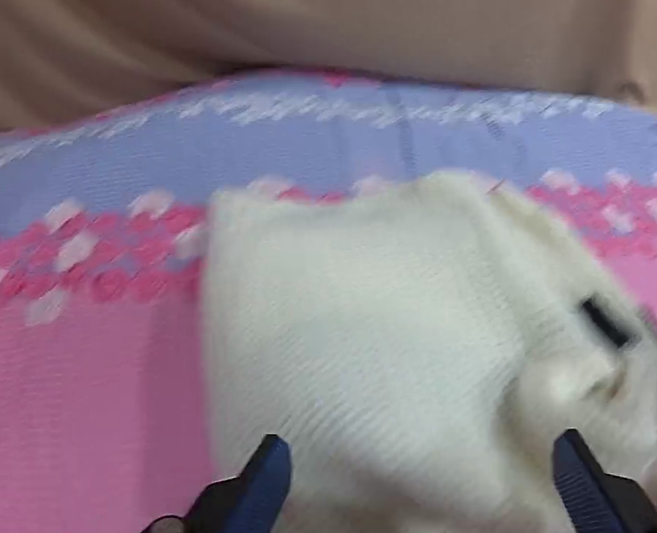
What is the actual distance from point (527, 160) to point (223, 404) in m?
0.39

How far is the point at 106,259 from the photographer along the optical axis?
307 millimetres

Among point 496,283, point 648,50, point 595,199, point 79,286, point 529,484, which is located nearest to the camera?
point 529,484

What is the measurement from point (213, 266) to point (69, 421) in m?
0.12

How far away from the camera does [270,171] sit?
1.277ft

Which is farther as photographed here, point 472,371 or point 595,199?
point 595,199

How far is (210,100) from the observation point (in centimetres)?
45.4

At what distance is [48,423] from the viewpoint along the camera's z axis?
0.680 ft

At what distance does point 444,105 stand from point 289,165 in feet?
0.76

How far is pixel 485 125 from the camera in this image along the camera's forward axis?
1.530ft

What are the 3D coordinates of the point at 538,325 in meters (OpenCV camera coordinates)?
(0.094, 0.025, 0.182)

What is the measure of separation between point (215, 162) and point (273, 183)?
0.208 feet

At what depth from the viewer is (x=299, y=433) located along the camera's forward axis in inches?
5.95

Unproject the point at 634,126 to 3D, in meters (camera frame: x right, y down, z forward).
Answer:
(0.392, -0.203, 0.471)

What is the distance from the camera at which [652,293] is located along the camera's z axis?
0.958 feet

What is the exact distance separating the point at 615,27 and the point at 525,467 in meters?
0.60

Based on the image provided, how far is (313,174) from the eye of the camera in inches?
15.29

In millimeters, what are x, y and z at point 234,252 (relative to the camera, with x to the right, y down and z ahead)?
(-49, -8, 229)

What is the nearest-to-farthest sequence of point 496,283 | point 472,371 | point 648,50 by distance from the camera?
point 472,371
point 496,283
point 648,50

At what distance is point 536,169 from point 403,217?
0.25 m

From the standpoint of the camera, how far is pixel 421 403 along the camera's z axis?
0.507 feet

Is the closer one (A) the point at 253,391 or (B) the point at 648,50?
(A) the point at 253,391

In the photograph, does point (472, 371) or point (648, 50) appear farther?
point (648, 50)
